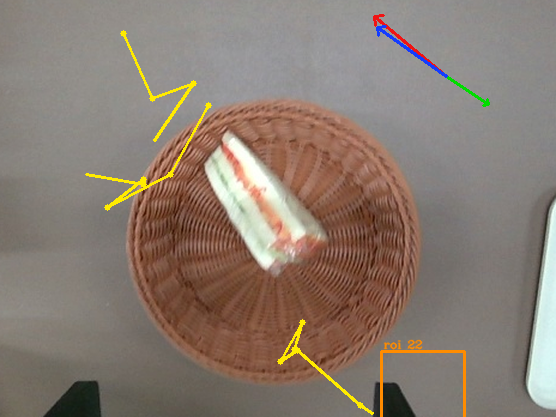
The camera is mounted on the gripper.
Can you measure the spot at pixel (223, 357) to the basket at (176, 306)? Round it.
~8 cm
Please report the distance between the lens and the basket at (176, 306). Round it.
~50 cm
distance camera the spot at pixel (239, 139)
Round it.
~46 cm
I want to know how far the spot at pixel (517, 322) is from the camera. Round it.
~53 cm
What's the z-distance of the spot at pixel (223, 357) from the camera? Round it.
~49 cm
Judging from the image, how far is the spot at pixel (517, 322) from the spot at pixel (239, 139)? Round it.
~38 cm
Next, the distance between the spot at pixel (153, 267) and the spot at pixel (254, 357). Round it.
~15 cm
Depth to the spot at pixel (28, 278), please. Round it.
~53 cm
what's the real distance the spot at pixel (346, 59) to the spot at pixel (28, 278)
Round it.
~43 cm
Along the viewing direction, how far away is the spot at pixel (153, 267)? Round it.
~49 cm
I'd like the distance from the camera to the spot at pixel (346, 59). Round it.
~48 cm
